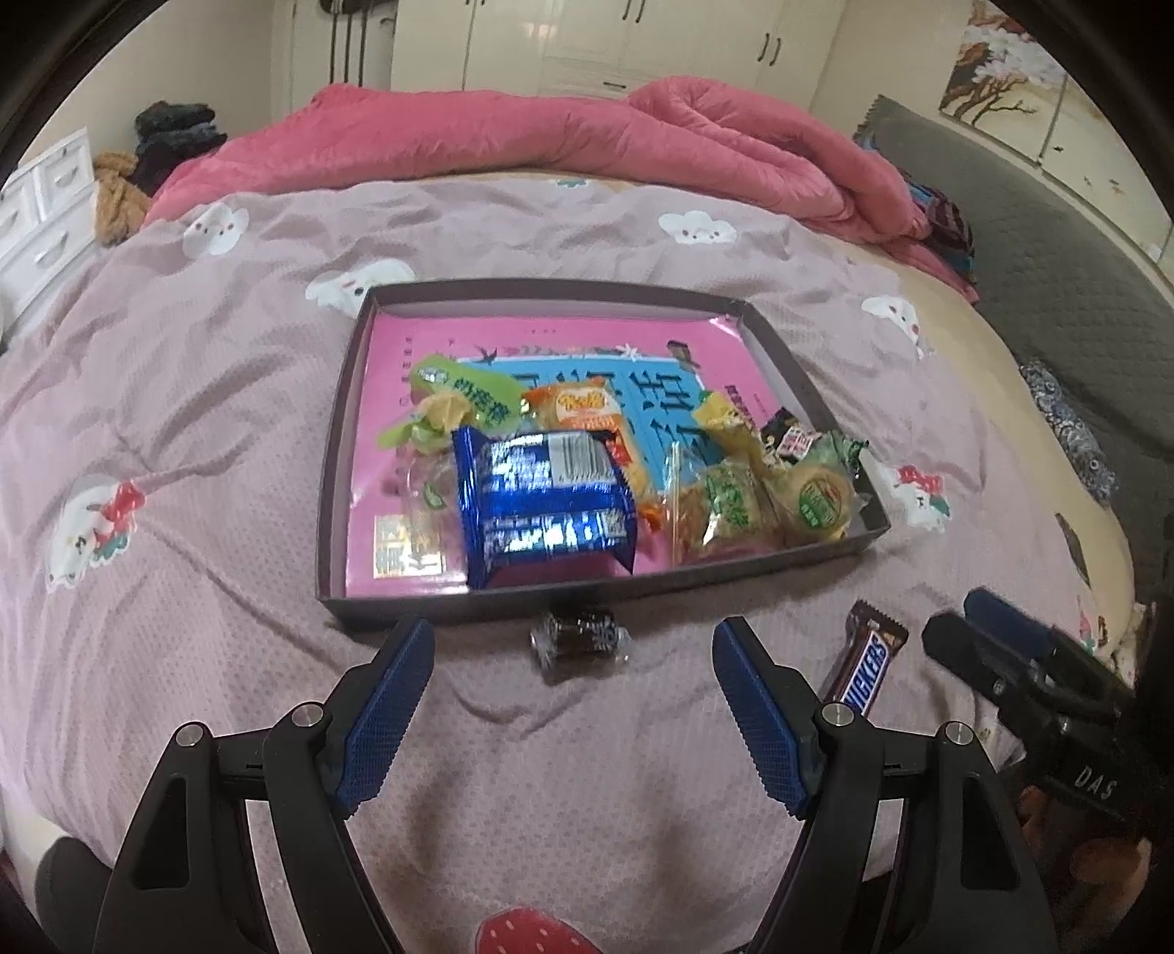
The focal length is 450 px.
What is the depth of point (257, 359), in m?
0.23
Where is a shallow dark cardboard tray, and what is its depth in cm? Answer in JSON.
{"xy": [334, 470], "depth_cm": 19.3}
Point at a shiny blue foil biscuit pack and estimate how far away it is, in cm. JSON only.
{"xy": [543, 500], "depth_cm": 17.0}
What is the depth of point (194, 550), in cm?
16.4
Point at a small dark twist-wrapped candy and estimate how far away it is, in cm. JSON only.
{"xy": [579, 638], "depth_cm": 17.6}
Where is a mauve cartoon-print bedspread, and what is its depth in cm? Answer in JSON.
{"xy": [219, 410], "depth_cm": 21.8}
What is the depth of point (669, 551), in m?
0.21
